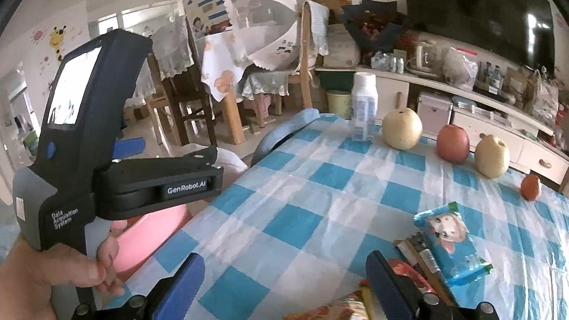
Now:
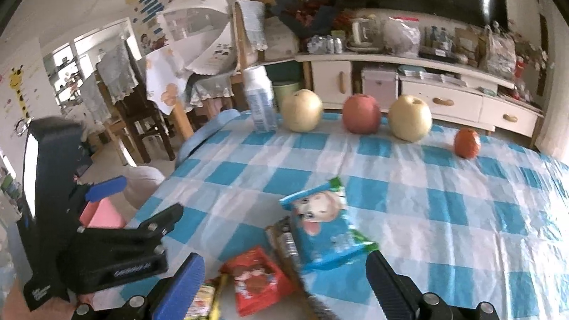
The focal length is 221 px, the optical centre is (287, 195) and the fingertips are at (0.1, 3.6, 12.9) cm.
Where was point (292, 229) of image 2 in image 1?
[428, 246]
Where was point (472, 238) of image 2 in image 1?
[537, 268]
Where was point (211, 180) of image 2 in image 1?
[316, 180]
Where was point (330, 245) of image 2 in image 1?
[465, 263]
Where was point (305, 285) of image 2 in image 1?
[454, 298]
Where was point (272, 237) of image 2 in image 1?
[411, 252]
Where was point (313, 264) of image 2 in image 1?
[453, 279]
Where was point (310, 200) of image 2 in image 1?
[442, 220]
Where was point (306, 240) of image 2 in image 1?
[446, 258]
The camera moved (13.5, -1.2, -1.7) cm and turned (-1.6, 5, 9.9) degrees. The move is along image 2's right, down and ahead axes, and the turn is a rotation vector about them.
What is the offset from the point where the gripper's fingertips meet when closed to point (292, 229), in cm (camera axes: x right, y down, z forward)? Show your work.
Match in image 1: (428, 246)
Lens distortion: too large to triangulate
Depth by eye ~ 22.5 cm
Right of the camera = (x - centre x) * depth / focal length = (292 - 287) * 22.5 / 221 = 0.5 cm
Down from the camera = (y - centre y) * depth / focal length = (229 - 195) * 22.5 / 221 = 3.5 cm
From the fingertips = (right, down, depth) - fingertips = (0.5, 3.5, 22.5) - (0.1, 3.6, 12.9) = (0.4, -0.1, 9.6) cm
Is that point where the fingertips would close? no
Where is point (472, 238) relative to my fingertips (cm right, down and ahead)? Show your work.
Match in image 1: (537, 268)
Lens distortion: too large to triangulate
Depth by eye ~ 18.2 cm
Right of the camera ~ 21.2 cm
Down from the camera ~ 5.0 cm
From the fingertips = (right, down, depth) - fingertips = (21.2, 5.0, 18.2) - (0.1, 3.6, 12.9) = (21.1, 1.4, 5.3) cm
Is that point where the fingertips would close? no
